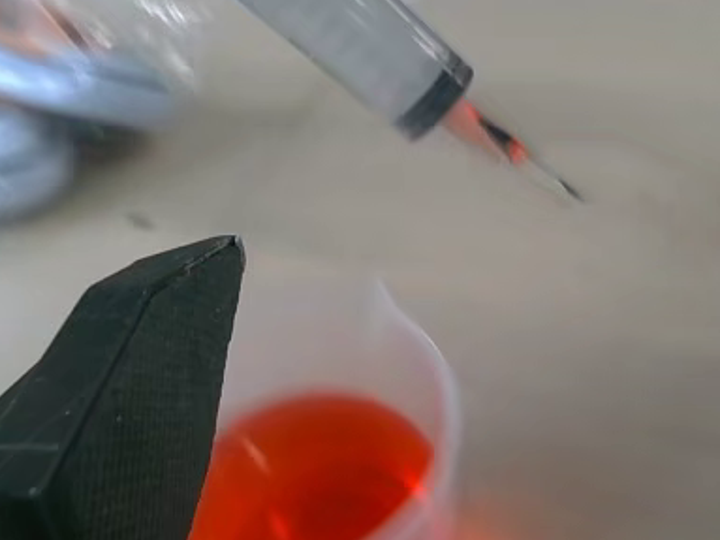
Q1. I'm trying to figure out if the surface at (61, 358) or the surface at (173, 260) is closer to the camera. Which?
A1. the surface at (61, 358)

Q2. I'm trying to figure out if the surface at (173, 326) or the surface at (31, 149) is closer to the camera. Which?
A2. the surface at (173, 326)

Q3. I'm trying to figure out if the surface at (339, 437) or the surface at (202, 405) is closer to the camera. Which?
A3. the surface at (202, 405)

Q4. In this picture, how far from the camera is the surface at (211, 307)? [centimeters]
A4. roughly 8.9 cm

Q5. Q: distance between the surface at (31, 149) and the surface at (173, 260)? [centimeters]
A5. roughly 36.9 cm

